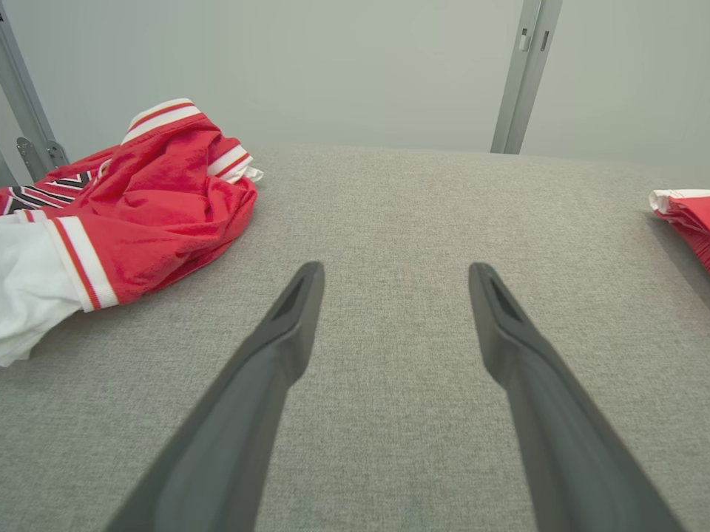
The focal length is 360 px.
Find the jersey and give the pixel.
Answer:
(105,215)

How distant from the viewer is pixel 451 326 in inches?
8.64

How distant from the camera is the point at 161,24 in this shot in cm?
61.0

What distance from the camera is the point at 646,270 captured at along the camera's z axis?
25.9cm

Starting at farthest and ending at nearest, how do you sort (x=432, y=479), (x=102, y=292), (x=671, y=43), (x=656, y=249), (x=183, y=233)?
(x=671, y=43)
(x=656, y=249)
(x=183, y=233)
(x=102, y=292)
(x=432, y=479)

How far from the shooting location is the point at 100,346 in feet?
0.686

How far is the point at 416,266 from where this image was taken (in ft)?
0.847

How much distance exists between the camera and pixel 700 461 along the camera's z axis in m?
0.163

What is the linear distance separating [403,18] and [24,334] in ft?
2.254

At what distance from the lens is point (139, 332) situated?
21.6 cm

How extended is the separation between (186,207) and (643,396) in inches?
11.95

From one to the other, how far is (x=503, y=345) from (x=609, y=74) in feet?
2.856

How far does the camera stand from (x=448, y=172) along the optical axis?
387 millimetres

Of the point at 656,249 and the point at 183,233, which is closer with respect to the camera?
the point at 183,233

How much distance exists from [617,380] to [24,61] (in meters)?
0.956

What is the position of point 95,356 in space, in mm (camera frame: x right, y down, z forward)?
(-141, 49, 205)

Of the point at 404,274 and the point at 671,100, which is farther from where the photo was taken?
the point at 671,100

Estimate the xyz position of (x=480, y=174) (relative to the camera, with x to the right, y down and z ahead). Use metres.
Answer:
(0.140, -0.103, 0.390)
